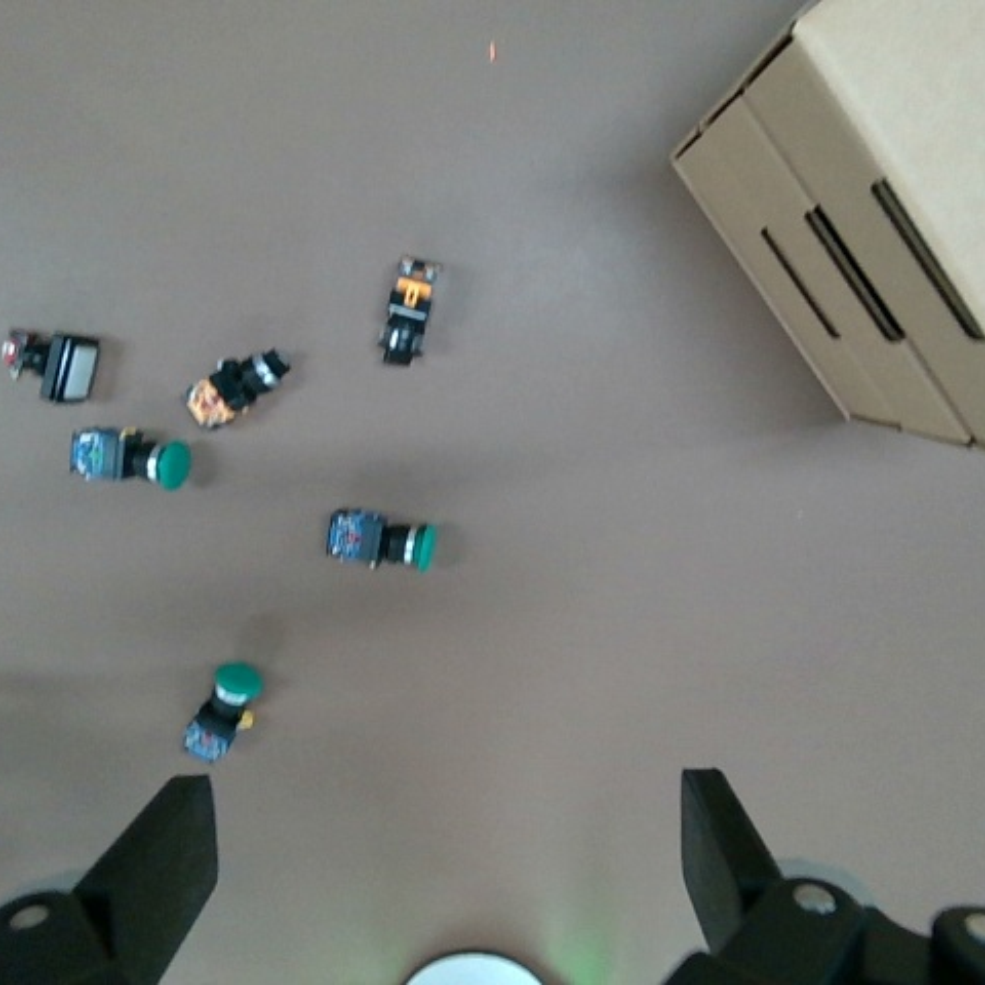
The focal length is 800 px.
> Relative to the gripper, where exactly is the cardboard box at (938, 226): left/right, above/below, ahead/behind? Reply in plain English.
The move is 204 mm to the right, 155 mm up and 197 mm forward.
